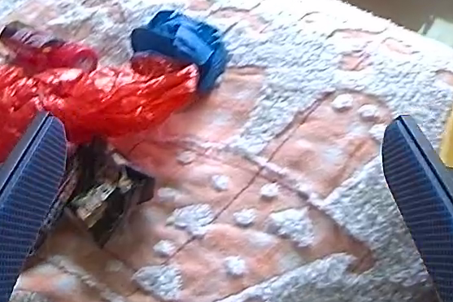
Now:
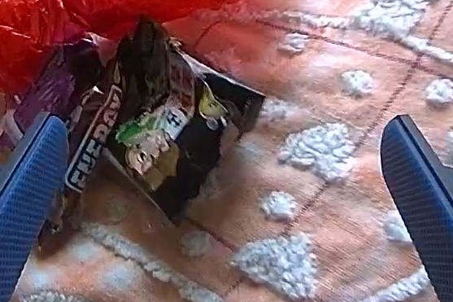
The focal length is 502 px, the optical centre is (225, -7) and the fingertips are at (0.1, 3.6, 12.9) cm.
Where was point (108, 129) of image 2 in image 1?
[68, 196]
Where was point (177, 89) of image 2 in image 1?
[110, 174]
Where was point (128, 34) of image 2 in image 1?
[86, 142]
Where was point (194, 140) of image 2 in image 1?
[113, 199]
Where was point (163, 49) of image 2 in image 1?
[106, 152]
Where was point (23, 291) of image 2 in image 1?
[10, 291]
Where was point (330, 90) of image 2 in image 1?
[203, 185]
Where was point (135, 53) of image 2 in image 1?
[90, 153]
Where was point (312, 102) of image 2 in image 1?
[191, 191]
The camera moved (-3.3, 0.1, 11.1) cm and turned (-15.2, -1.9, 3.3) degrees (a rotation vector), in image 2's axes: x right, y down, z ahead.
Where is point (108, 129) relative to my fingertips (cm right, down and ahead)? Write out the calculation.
Match in image 1: (68, 196)
Lens distortion: too large to triangulate
Estimated depth ~ 15.5 cm
Right of the camera ~ -3.8 cm
Down from the camera ~ 4.4 cm
Offset = (right, down, depth) - fingertips = (-3.8, 4.4, 15.5) - (0.1, 3.6, 12.9) = (-3.9, 0.8, 2.6) cm
Between the fingers? no
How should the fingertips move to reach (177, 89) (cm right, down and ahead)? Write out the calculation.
Match in image 1: (110, 174)
Lens distortion: too large to triangulate
Estimated depth ~ 15.3 cm
Right of the camera = (x - centre x) * depth / focal length = (177 - 225) * 15.3 / 502 = -1.5 cm
Down from the camera = (y - centre y) * depth / focal length = (89 - (-7)) * 15.3 / 502 = 2.9 cm
Offset = (right, down, depth) - fingertips = (-1.5, 2.9, 15.3) - (0.1, 3.6, 12.9) = (-1.6, -0.7, 2.4) cm
Between the fingers? no
